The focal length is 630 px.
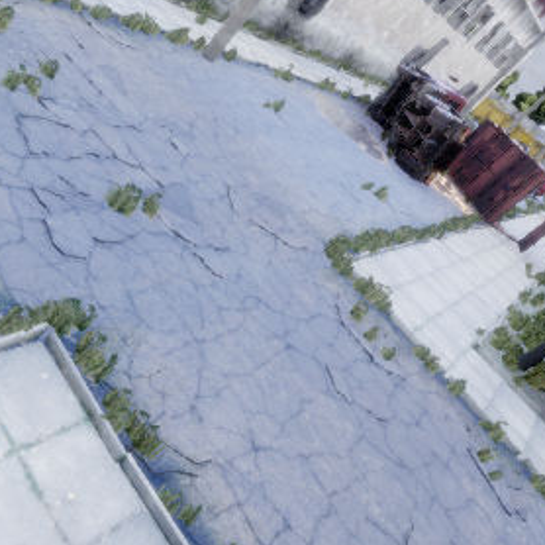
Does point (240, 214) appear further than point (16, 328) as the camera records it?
Yes

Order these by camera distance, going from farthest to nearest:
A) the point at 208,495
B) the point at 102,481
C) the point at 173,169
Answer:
the point at 173,169
the point at 208,495
the point at 102,481

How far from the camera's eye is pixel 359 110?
104 ft

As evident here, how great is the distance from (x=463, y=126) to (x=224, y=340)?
2018cm

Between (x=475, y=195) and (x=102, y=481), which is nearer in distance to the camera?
(x=102, y=481)

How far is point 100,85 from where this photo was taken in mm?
12282

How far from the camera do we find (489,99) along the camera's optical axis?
274ft

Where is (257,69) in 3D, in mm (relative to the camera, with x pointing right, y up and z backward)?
(-670, 7609, -23456)

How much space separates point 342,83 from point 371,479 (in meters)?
28.5

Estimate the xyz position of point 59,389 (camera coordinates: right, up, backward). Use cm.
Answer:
(-220, -120, -621)

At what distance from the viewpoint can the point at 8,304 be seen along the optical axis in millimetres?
6459

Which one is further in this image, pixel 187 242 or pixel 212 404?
pixel 187 242

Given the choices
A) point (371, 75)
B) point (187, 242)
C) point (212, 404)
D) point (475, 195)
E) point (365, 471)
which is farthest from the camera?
point (371, 75)

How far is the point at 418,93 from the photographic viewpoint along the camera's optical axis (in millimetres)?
29990

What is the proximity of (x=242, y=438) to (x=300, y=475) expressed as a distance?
3.02 feet

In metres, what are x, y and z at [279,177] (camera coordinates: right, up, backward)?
(0.06, 2.41, -16.01)

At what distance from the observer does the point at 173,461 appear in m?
6.64

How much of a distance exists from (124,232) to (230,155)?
6182mm

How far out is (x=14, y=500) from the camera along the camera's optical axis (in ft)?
16.6

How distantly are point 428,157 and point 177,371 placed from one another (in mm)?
21673

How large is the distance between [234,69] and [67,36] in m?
8.71

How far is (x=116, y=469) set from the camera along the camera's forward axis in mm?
6080

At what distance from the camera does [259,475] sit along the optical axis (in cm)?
761
